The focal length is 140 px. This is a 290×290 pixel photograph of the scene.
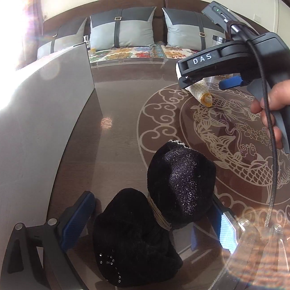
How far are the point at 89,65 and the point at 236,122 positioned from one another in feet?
0.905

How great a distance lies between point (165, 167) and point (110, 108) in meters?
0.153

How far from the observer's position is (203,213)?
7.0cm

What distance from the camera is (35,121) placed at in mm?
95

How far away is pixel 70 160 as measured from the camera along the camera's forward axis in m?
0.143

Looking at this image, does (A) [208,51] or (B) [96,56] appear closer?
(A) [208,51]

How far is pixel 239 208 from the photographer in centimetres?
10.2

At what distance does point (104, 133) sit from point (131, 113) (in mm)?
50

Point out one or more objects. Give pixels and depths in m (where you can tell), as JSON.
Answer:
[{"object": "brown table", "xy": [117, 138], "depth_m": 0.161}, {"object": "grey upright panel", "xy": [28, 134]}]

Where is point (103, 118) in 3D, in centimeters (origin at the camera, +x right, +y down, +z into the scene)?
(-5.9, -3.8, 18.7)

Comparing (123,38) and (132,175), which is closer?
(132,175)

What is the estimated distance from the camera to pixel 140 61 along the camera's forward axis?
1.217ft

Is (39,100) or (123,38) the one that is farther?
(123,38)

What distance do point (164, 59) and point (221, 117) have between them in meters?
0.327

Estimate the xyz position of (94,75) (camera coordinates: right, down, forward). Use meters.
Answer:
(-0.132, -0.184, 0.311)

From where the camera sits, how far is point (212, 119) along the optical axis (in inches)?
7.28

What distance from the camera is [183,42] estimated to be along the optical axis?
2.773 ft

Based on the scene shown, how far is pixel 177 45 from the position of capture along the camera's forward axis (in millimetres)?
877
